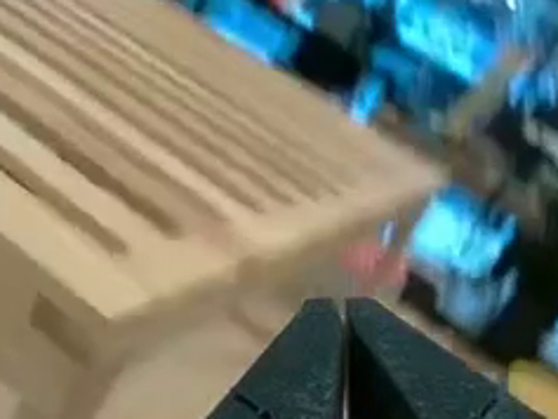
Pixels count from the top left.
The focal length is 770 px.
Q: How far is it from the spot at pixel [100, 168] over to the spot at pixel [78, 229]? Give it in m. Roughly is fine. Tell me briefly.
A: approx 0.04 m
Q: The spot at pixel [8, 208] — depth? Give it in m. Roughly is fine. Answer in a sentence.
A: I'd estimate 0.16 m.
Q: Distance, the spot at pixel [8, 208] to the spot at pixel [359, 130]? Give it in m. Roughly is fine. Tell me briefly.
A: Roughly 0.33 m.
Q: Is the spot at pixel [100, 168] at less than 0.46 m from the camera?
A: Yes.
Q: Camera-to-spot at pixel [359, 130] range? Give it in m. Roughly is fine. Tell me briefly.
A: Estimated at 0.47 m.
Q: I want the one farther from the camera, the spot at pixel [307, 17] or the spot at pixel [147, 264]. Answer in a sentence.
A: It would be the spot at pixel [307, 17].
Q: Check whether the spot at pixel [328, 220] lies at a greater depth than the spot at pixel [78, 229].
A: Yes.
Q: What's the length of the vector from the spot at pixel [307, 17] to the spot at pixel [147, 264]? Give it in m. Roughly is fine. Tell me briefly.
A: Close to 4.08 m.
